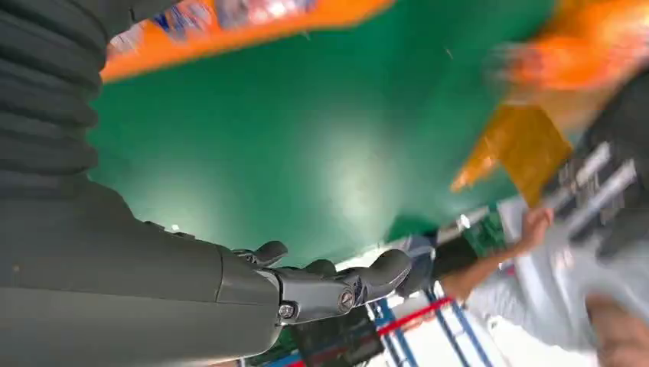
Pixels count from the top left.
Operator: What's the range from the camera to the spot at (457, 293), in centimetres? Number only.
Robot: 105.5
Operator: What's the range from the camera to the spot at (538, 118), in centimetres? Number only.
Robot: 45.3
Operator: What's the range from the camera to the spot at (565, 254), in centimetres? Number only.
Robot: 85.3
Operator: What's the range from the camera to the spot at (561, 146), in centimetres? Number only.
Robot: 42.7
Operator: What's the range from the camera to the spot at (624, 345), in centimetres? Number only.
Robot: 70.5
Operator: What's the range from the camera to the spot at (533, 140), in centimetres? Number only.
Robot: 46.1
